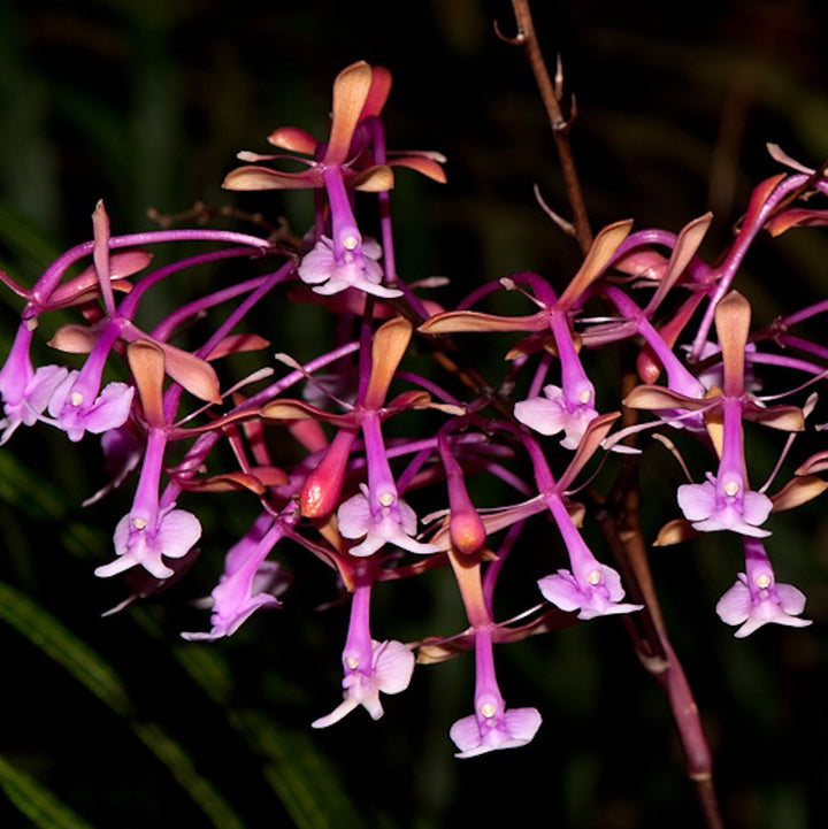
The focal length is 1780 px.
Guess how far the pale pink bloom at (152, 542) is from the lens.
Approximately 23.2 centimetres
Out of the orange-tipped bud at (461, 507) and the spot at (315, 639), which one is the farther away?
The spot at (315, 639)
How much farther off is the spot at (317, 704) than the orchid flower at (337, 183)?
Approximately 7.9 centimetres
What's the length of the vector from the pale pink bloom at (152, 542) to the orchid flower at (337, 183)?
Approximately 5.3 centimetres
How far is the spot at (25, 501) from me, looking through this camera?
Approximately 29.9 centimetres
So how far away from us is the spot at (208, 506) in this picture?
Approximately 31.5 centimetres
